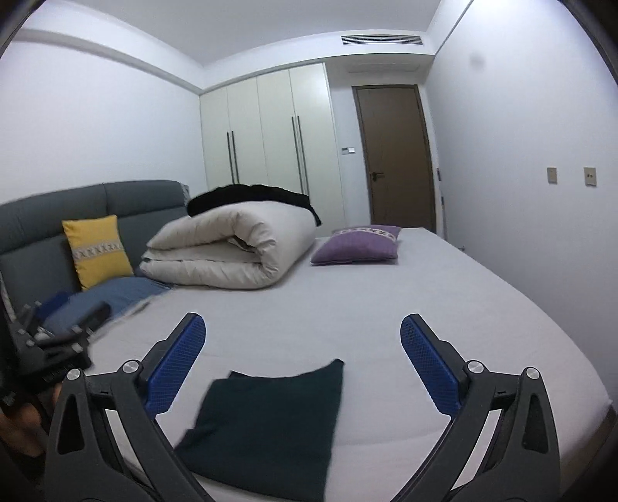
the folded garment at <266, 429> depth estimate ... 0.32 metres.
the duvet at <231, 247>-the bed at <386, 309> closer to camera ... The bed.
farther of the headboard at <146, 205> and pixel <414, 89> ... Pixel <414, 89>.
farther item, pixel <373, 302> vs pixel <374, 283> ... Pixel <374, 283>.
